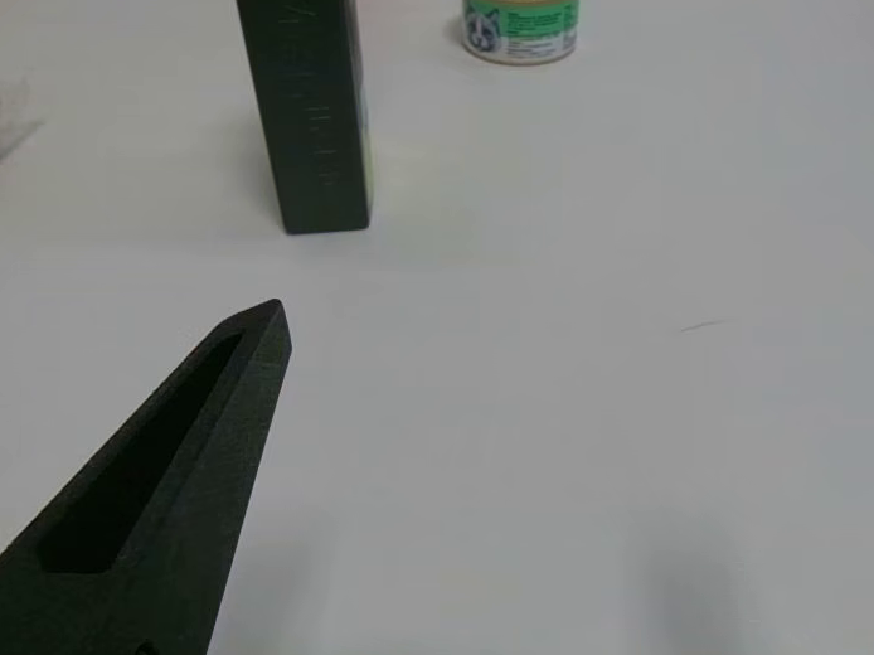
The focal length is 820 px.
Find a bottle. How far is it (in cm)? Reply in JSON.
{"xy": [310, 134], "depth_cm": 28.8}
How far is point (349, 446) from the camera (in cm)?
24.4
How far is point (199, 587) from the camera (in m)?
0.098
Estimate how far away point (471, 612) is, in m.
0.207
